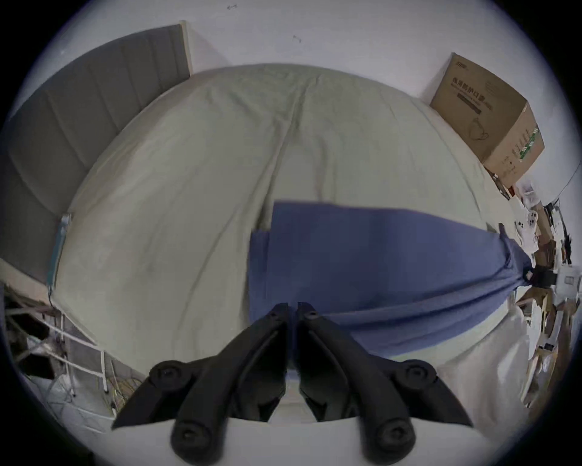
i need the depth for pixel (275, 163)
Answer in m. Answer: ~0.223m
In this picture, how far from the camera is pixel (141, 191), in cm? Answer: ~19.0cm
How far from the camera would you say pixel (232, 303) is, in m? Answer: ~0.142m
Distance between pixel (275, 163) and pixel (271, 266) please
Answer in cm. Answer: ~14.2cm
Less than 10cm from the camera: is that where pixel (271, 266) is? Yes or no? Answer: no
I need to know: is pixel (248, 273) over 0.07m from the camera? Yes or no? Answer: yes
